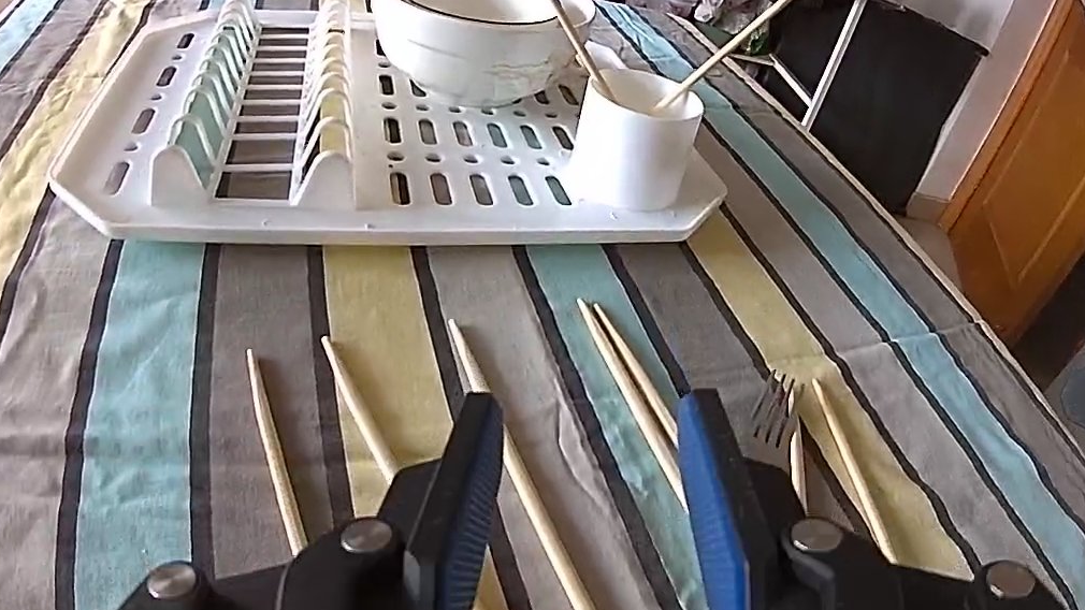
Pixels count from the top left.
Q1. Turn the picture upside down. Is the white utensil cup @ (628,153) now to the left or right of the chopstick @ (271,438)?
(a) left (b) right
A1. a

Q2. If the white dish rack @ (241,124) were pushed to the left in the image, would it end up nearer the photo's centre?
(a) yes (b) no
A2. b

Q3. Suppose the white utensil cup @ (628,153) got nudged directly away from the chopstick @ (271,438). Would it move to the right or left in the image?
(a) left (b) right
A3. b

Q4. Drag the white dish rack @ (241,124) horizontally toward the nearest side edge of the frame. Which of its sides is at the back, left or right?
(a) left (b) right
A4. b

